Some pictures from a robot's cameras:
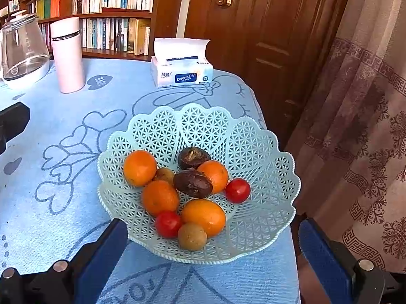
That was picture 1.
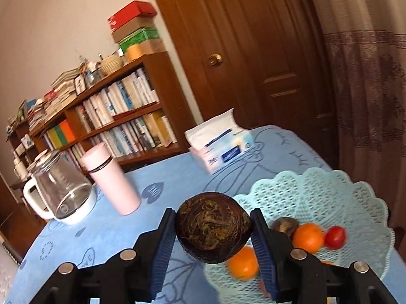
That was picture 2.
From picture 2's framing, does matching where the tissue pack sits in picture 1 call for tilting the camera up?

no

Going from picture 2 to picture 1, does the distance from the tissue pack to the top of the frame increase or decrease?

decrease

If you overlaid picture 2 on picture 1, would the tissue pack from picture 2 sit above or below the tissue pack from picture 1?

below

